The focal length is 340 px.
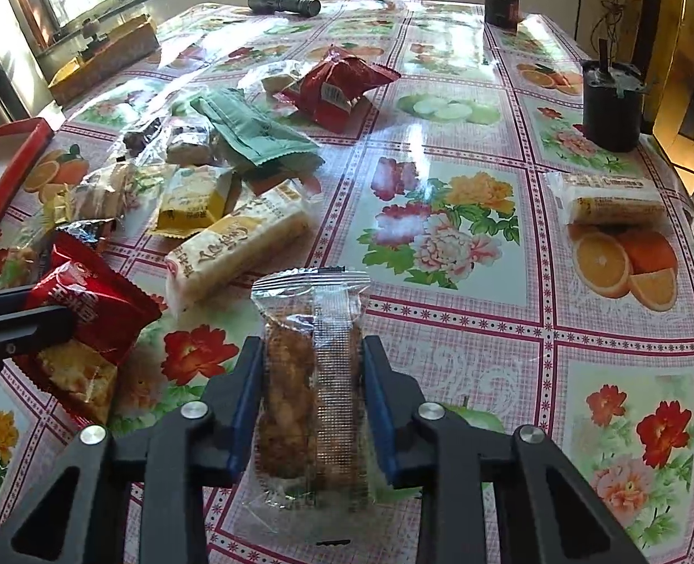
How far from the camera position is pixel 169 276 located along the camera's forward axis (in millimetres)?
162

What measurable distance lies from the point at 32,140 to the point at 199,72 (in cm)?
22.4

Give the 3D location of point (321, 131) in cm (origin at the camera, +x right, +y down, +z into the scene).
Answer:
(-1.8, -11.3, 24.0)

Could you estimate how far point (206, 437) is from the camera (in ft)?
0.229

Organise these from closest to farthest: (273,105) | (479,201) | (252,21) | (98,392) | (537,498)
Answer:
(537,498), (98,392), (479,201), (273,105), (252,21)

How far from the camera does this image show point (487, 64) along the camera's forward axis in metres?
0.296

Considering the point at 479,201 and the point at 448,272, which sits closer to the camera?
the point at 448,272

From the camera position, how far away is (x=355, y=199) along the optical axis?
0.651 feet

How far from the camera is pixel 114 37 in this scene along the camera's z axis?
449mm

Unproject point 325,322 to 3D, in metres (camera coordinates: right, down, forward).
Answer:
(-0.007, 0.013, 0.113)

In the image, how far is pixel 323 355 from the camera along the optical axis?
0.351 feet

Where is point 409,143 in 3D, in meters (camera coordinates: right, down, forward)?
(0.045, -0.095, 0.223)

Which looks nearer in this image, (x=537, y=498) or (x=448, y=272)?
(x=537, y=498)

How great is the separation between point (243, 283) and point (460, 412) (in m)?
0.122

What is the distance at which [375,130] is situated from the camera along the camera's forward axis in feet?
0.769

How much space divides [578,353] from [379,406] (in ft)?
0.372

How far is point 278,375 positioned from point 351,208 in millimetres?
117

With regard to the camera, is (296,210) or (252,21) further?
(252,21)

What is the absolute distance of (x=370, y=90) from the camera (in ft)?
0.890

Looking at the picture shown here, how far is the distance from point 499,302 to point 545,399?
2.02 inches

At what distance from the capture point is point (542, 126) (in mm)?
227

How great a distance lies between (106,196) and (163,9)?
4.865ft

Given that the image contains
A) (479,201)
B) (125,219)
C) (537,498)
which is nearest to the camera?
(537,498)
